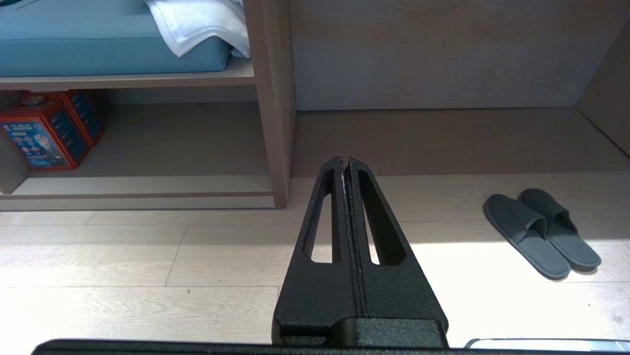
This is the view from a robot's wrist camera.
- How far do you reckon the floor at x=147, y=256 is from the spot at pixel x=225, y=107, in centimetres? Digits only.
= 61.6
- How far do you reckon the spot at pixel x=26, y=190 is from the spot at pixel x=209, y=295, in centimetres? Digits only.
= 67.7
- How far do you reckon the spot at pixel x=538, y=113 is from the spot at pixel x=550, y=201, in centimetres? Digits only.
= 54.5
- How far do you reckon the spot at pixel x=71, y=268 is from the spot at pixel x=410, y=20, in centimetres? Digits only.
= 127.0
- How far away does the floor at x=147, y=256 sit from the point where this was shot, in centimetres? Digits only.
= 86.1
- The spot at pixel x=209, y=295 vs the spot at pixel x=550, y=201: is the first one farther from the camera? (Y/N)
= N
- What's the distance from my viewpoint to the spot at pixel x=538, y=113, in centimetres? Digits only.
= 127.3
